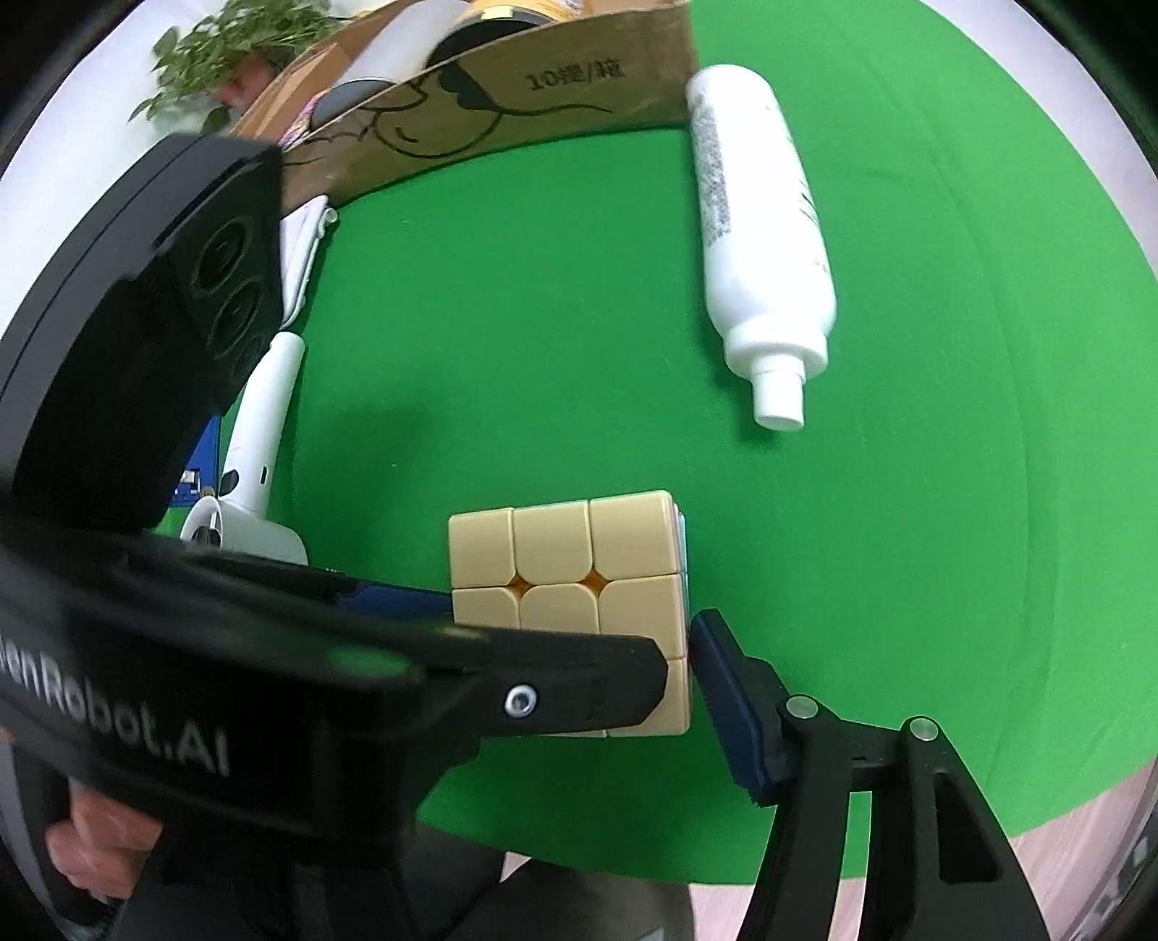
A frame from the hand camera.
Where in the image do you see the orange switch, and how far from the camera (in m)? The camera can't see the orange switch from here.
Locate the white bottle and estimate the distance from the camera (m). (764, 232), 0.121 m
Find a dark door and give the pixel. There isn't a dark door in this view.
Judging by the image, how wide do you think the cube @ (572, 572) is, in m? My estimate is 0.021 m.
